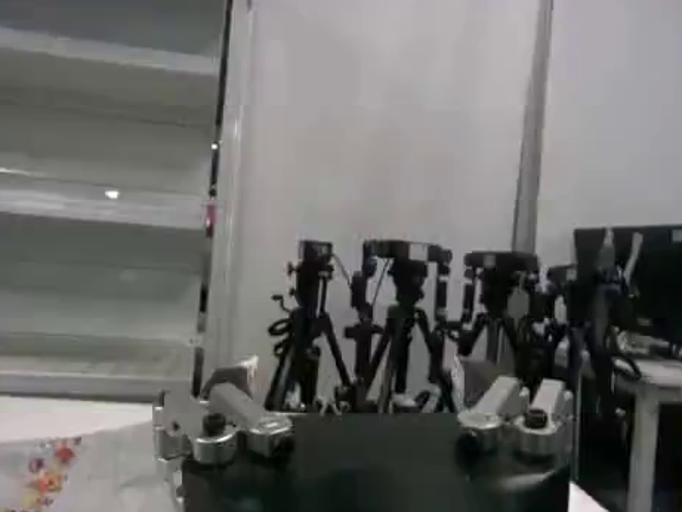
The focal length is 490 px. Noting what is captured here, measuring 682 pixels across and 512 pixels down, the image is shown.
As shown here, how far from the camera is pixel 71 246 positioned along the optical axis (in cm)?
137.4

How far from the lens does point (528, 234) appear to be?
6.082 ft

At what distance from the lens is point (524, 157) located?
6.146 ft

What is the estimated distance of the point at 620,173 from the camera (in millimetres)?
1918

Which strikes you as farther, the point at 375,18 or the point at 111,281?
the point at 375,18

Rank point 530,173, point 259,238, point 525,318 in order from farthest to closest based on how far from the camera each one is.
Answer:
1. point 530,173
2. point 259,238
3. point 525,318

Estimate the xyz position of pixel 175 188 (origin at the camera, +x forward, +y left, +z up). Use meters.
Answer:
(1.460, 0.491, 0.199)

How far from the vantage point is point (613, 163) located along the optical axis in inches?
75.33

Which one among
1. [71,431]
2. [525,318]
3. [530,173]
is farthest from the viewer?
[530,173]

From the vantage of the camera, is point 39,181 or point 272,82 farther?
point 272,82

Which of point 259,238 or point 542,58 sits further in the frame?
point 542,58

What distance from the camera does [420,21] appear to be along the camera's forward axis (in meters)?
1.810

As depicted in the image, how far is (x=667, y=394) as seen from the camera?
1.227 metres

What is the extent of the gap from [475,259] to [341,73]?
825mm

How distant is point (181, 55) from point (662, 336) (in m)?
1.554

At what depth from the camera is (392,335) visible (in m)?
1.285

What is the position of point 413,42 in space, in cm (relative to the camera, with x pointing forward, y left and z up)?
(180.4, -26.5, 78.1)

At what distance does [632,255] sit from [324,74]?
1.188m

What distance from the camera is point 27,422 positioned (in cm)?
59.0

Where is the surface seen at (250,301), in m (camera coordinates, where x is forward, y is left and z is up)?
(1.634, 0.300, -0.150)

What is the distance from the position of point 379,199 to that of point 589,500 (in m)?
1.361

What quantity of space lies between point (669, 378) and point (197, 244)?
1330 millimetres

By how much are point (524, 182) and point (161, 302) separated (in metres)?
1.363
